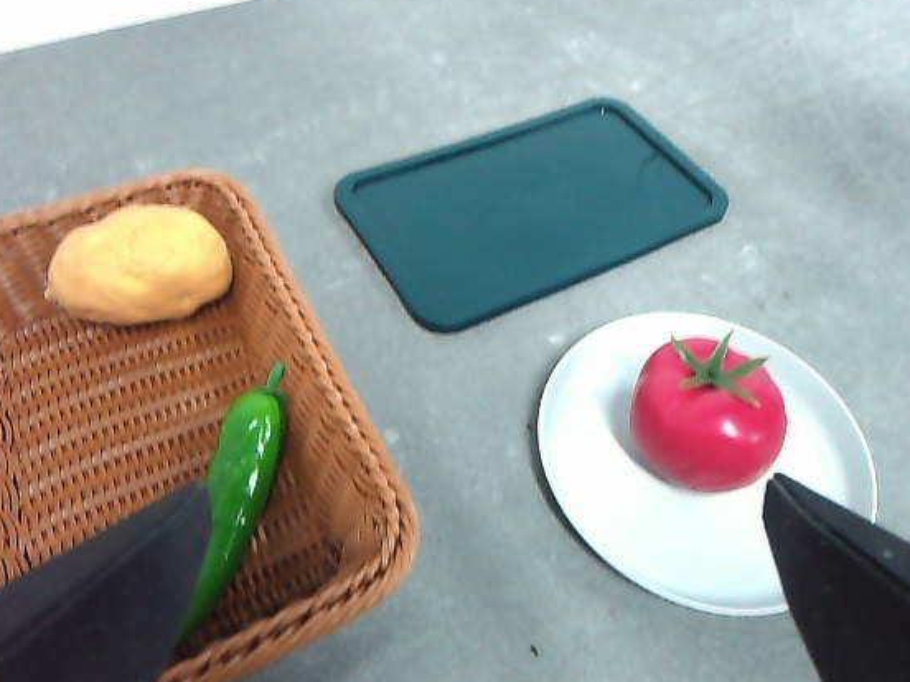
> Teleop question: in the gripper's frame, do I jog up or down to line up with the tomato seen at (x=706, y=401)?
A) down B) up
A) down
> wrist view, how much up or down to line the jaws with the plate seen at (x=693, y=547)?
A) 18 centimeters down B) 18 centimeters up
A) 18 centimeters down
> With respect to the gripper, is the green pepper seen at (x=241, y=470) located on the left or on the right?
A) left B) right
A) left
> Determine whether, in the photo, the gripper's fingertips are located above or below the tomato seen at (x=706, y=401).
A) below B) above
A) below
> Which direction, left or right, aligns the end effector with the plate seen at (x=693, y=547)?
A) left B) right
B) right
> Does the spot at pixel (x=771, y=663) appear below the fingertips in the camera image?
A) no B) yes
B) yes
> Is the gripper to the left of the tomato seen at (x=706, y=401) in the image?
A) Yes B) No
A) Yes
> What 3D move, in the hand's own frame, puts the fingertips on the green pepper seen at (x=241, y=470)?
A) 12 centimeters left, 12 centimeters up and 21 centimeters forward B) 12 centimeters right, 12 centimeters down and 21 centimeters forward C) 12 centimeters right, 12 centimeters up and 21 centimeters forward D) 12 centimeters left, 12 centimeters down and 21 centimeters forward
D) 12 centimeters left, 12 centimeters down and 21 centimeters forward
